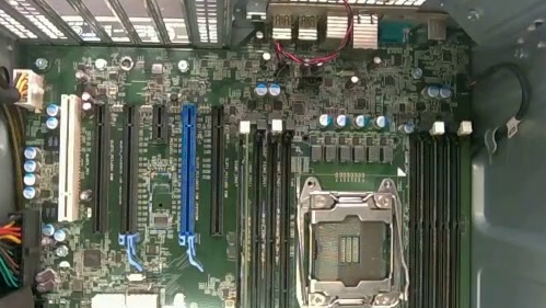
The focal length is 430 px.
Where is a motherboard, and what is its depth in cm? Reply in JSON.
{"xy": [237, 185], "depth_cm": 30.9}
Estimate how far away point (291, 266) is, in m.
0.308
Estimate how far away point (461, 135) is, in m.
0.305
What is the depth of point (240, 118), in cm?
31.1
